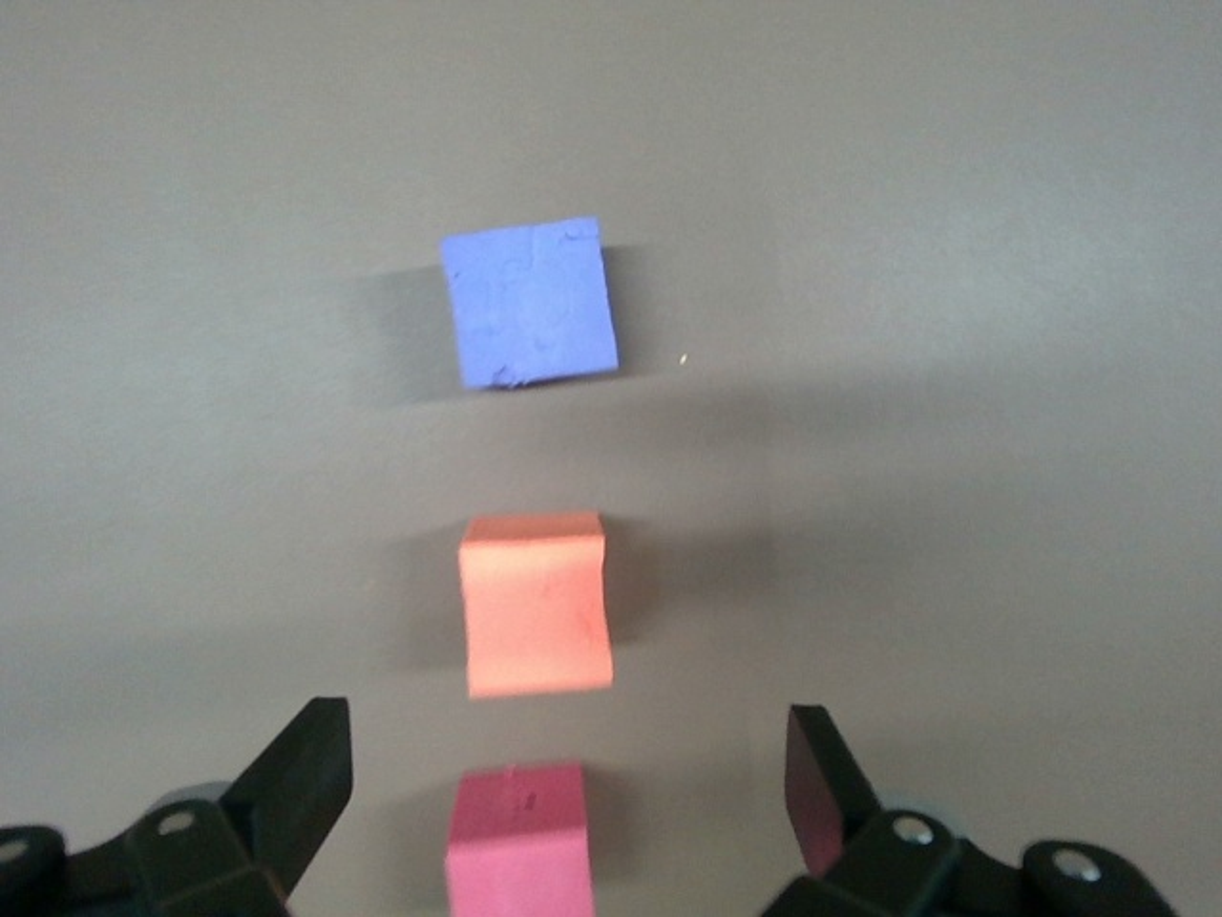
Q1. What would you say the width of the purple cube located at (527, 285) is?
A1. 6 centimetres

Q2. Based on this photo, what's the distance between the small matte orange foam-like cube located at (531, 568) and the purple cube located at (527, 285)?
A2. 11 centimetres

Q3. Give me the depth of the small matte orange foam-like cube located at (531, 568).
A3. 30 centimetres

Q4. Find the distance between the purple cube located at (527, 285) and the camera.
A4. 29 centimetres

